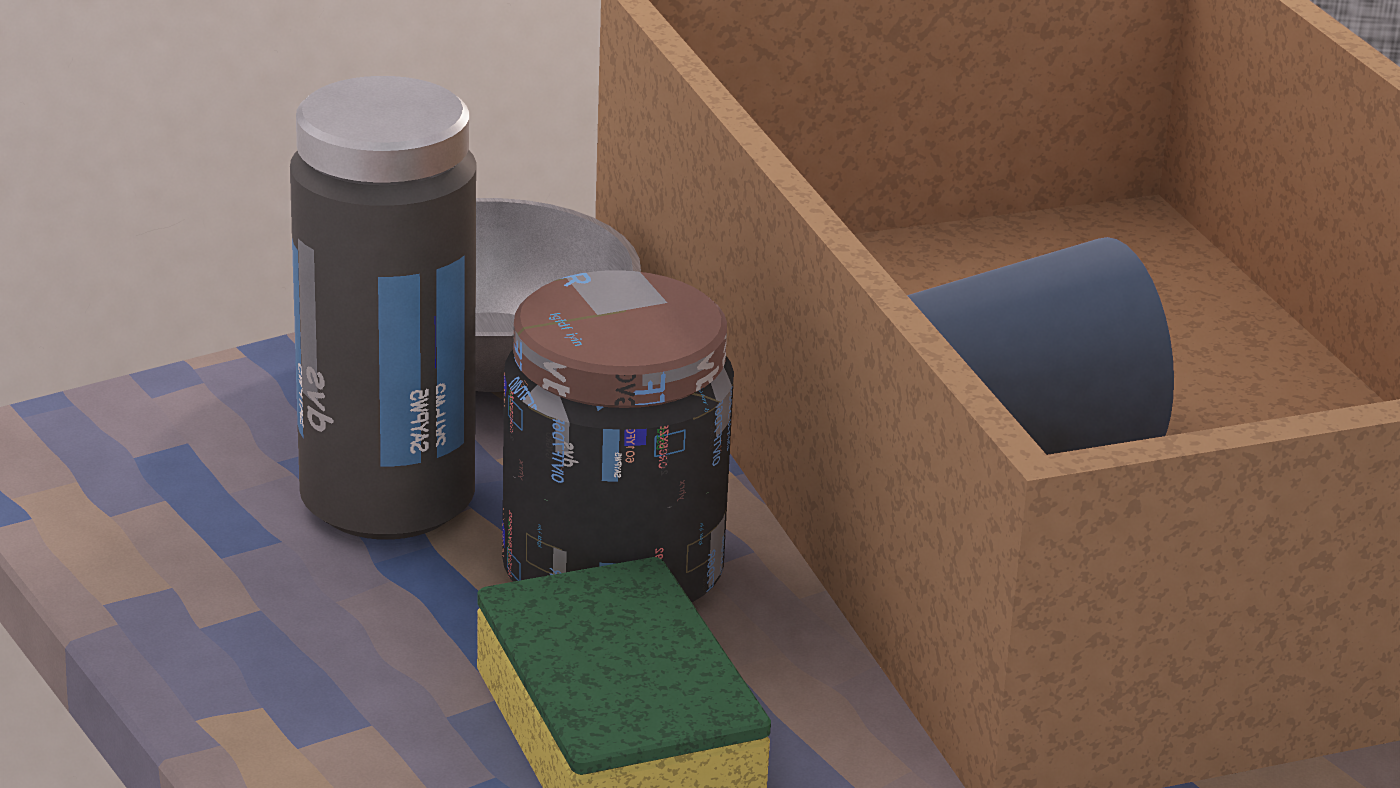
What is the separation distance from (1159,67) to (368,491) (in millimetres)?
419

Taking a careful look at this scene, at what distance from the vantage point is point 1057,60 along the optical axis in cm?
122.3

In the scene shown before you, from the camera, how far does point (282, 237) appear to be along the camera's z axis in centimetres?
156.1

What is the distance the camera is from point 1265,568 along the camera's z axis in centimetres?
88.8

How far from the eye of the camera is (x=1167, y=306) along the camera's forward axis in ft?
3.891

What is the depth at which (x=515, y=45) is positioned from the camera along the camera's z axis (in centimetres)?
158.9

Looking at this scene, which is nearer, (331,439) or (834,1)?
(331,439)

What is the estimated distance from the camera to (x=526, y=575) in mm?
982

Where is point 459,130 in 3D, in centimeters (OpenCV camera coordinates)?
(-7.7, -8.4, 96.0)

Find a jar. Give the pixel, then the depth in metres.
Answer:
(384, 305), 0.970 metres

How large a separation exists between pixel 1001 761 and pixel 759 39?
0.380 metres

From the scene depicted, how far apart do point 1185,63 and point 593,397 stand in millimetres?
403

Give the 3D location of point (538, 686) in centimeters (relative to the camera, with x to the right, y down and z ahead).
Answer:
(-4.8, 8.7, 89.7)

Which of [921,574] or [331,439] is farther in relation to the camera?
[331,439]

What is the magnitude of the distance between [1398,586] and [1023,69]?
0.372 meters

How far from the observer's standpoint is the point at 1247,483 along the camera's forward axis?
86.9 cm

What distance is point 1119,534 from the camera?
86.1 cm

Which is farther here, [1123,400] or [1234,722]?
[1123,400]
